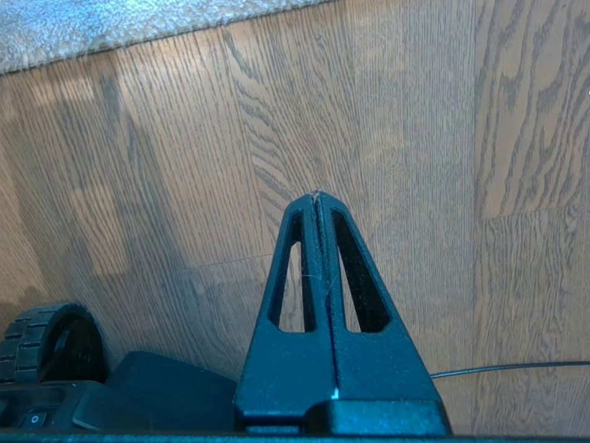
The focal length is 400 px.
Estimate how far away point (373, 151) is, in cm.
44.9
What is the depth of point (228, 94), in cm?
42.9
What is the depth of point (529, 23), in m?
0.392
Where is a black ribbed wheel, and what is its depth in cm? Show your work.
Position in the image: (51, 349)
Edges: (0, 343), (101, 341)
Apparent span = √((101 − 0)² + (343 − 341)²) = 101 px
Actual span ≈ 12.1 cm
Depth = focal length × actual span / apparent span = 400 × 12.1 / 101 = 47.9 cm
